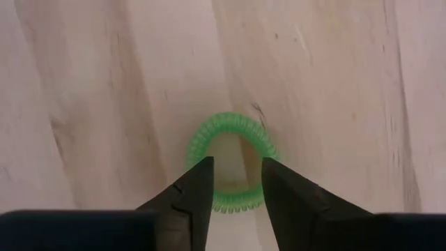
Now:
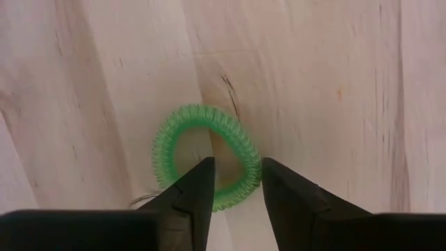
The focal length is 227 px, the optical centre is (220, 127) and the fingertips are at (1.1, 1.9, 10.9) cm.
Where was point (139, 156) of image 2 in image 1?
[177, 169]
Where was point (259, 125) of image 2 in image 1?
[285, 143]
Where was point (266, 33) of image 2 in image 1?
[290, 69]
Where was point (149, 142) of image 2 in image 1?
[185, 153]
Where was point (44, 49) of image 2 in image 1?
[98, 85]
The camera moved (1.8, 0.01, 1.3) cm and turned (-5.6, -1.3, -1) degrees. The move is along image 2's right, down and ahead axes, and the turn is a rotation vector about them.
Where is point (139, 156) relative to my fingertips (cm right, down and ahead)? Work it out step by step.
Match in image 1: (177, 169)
Lens distortion: small
With the camera's turn undone = (177, 169) rotated by (5.6, 1.3, 1) degrees = (182, 146)
Shift in x = 182 - 139 = 43 px
Pixels from centre = 182 - 220 = -38 px
Depth = (focal length · move right - pixels from centre · move ahead) / shift = (227 · 1.8 - (-38) · 1.3) / 43 = (408.6 - (-49.4)) / 43 = 458 / 43 = 10.7 cm
Right of the camera = (x - centre x) · depth / focal length = (139 - 220) · 10.7 / 227 = -3.8 cm
Down from the camera = (y - centre y) · depth / focal length = (156 - 127) · 10.7 / 227 = 1.4 cm
From the fingertips = (right, down, depth) - fingertips = (-3.8, 1.4, 10.7) - (1.1, 1.9, 10.9) = (-4.9, -0.5, -0.2) cm
Would closing now pinch that exact spot? maybe
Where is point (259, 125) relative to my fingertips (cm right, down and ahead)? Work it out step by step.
Match in image 1: (285, 143)
Lens distortion: small
With the camera's turn undone = (285, 143) rotated by (5.6, 1.3, 1) degrees = (290, 122)
Shift in x = 290 - 259 = 31 px
Pixels from centre = 290 - 220 = 70 px
Depth = (focal length · move right - pixels from centre · move ahead) / shift = (227 · 1.8 - 70 · 1.3) / 31 = (408.6 - 91) / 31 = 317.6 / 31 = 10.2 cm
Right of the camera = (x - centre x) · depth / focal length = (259 - 220) · 10.2 / 227 = 1.8 cm
Down from the camera = (y - centre y) · depth / focal length = (125 - 127) · 10.2 / 227 = -0.1 cm
From the fingertips = (right, down, depth) - fingertips = (1.8, -0.1, 10.2) - (1.1, 1.9, 10.9) = (0.7, -2.0, -0.7) cm
Would closing now pinch that exact spot? no
